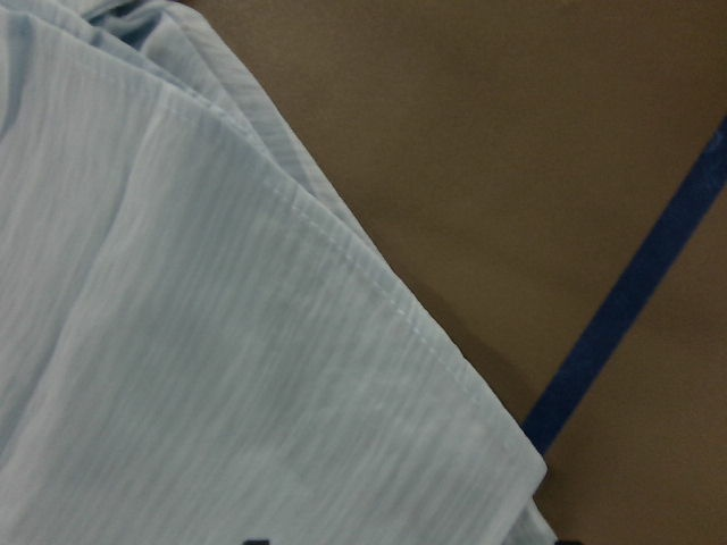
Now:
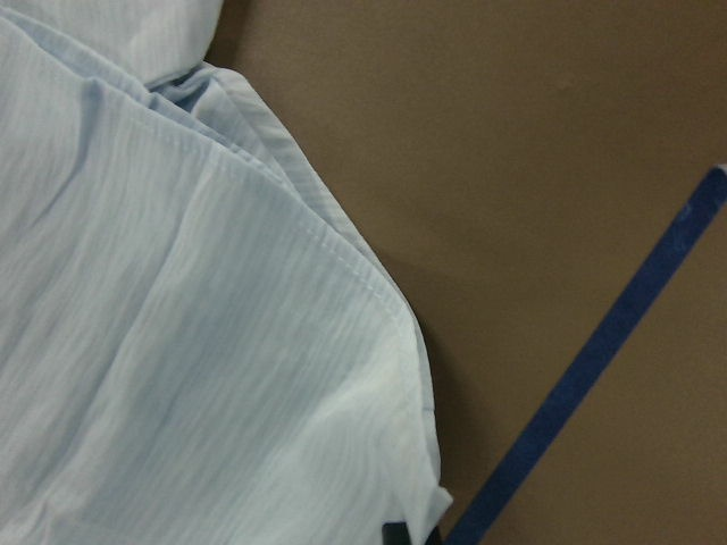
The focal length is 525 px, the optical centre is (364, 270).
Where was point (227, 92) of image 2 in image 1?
[182, 28]
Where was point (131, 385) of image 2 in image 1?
[73, 371]
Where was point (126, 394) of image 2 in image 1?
[68, 382]
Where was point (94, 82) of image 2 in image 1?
[25, 18]
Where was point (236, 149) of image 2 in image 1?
[193, 94]
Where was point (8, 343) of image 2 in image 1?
out of view
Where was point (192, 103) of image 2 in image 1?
[141, 40]
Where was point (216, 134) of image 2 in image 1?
[169, 75]
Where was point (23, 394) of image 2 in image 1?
out of view
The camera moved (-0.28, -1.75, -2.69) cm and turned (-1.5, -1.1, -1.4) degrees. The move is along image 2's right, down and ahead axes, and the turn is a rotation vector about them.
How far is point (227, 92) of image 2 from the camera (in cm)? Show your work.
Match in image 1: (182, 28)
Lens distortion: small
Corrected for the turn = (182, 28) rotated by (1.5, 1.1, 1.4) degrees = (197, 8)
Disparity in y = 8 - 92 = -84 px
Pixels from centre = 8 - 270 = -262 px
Depth = (focal length × move down - pixels from centre × move ahead) / disparity = (525 × (-1.75) - (-262) × (-2.69)) / (-84) = (-918.75 - 704.78) / (-84) = -1623.53 / (-84) = 19.3 cm
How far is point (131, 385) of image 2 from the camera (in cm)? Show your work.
Match in image 1: (73, 371)
Lens distortion: small
Corrected for the turn = (73, 371) rotated by (1.5, 1.1, 1.4) degrees = (85, 349)
Disparity in x = 85 - 131 = -46 px
Pixels from centre = 85 - 364 = -279 px
Depth = (focal length × move right - pixels from centre × move ahead) / disparity = (525 × (-0.28) - (-279) × (-2.69)) / (-46) = (-147 - 750.51) / (-46) = -897.51 / (-46) = 19.5 cm
